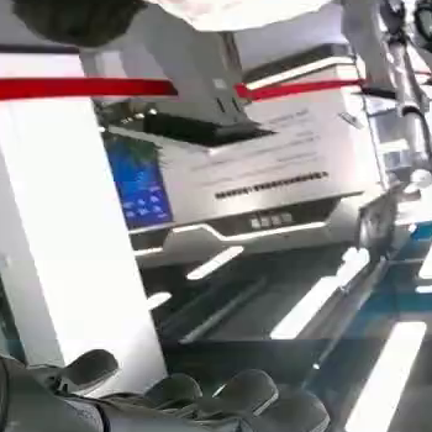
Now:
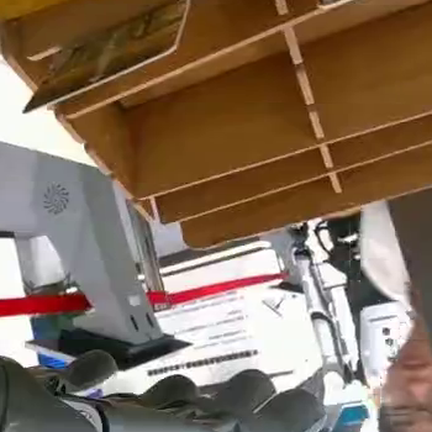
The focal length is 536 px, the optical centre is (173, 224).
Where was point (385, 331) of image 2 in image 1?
out of view
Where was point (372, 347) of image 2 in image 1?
out of view
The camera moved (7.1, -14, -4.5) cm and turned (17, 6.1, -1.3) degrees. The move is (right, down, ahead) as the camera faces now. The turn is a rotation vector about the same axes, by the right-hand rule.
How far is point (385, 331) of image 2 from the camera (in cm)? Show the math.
Match in image 1: out of view, so can't triangulate
Estimated depth ≈ 168.6 cm
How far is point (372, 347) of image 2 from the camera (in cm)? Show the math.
Match in image 1: out of view, so can't triangulate
Estimated depth ≈ 168.9 cm
